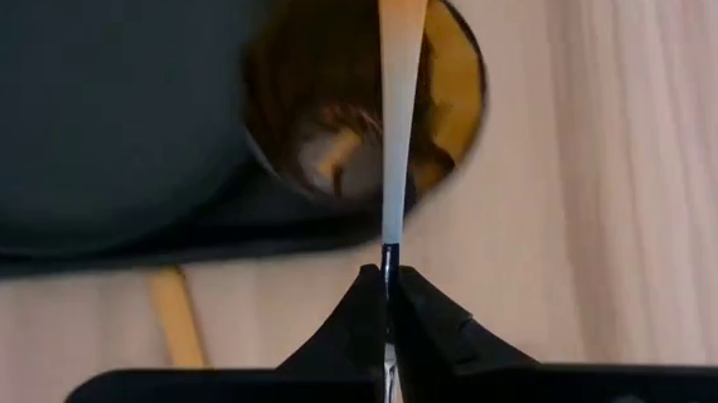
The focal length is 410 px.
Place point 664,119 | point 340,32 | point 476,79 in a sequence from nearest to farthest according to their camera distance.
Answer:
point 476,79 → point 340,32 → point 664,119

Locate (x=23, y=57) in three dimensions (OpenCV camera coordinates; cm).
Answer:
(-19.2, -8.2, 22.8)

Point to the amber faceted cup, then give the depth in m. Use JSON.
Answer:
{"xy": [360, 102], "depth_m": 0.249}

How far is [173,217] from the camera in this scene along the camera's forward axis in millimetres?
209

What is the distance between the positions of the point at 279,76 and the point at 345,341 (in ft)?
0.452

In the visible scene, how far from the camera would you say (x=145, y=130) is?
23.2cm

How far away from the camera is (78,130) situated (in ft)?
0.745

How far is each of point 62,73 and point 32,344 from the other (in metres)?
0.155

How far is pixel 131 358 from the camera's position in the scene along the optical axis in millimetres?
227

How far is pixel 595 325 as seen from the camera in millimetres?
262

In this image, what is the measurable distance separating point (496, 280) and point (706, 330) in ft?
0.489

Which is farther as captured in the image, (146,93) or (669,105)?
(669,105)

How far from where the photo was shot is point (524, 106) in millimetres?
273

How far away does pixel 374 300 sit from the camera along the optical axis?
0.268 ft

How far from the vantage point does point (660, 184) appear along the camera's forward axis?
0.279 m

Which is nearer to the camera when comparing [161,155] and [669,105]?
[161,155]

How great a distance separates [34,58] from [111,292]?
0.464ft

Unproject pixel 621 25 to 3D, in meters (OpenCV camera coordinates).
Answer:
(0.184, -0.123, 0.289)
